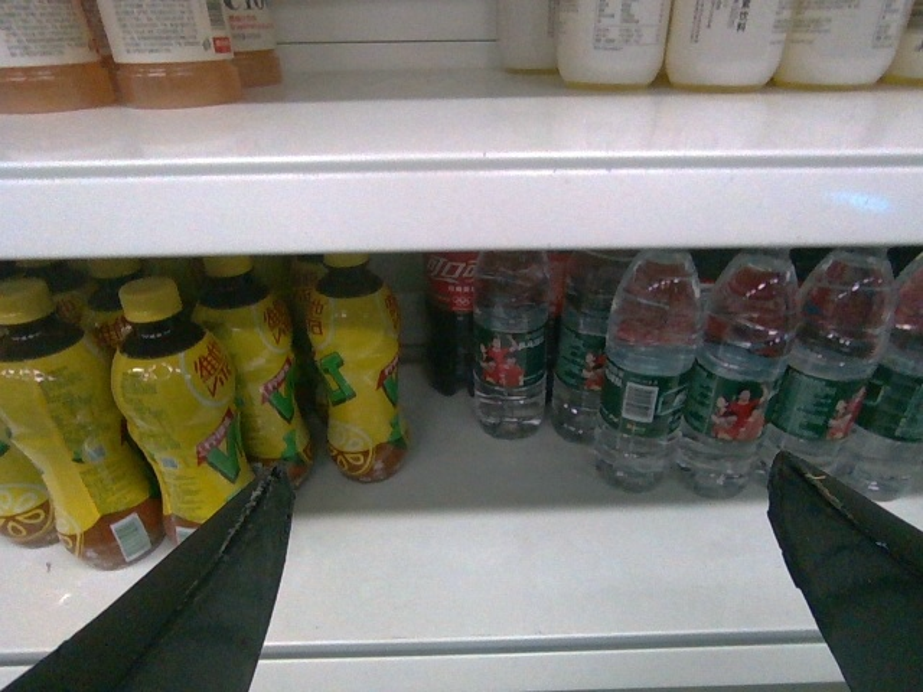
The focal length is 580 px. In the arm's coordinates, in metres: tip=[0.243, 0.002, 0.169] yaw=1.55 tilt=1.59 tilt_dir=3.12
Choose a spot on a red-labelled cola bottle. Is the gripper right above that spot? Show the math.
Red-labelled cola bottle: pixel (452, 322)
Spot straight below the gripper: below the picture
Offset right in the picture ≈ -0.029 m
Offset up in the picture ≈ 0.401 m
Picture right, in the arm's axes = (cos(yaw), sin(yaw)) = (cos(1.55), sin(1.55)) = (0.021, 1.000)
Picture up, in the arm's axes = (-sin(yaw), cos(yaw)) = (-1.000, 0.021)
Move = offset right × picture right + offset up × picture up = -0.029 × (0.021, 1.000) + 0.401 × (-1.000, 0.021) = (-0.402, -0.021) m
New position = tip + move = (0.243, 0.002) + (-0.402, -0.021) = (-0.159, -0.019) m
Length of the move = √((-0.402)² + (-0.021)²) = 0.403 m
Lined up (within 0.02 m)? 0.403 ≥ 0.02, so no
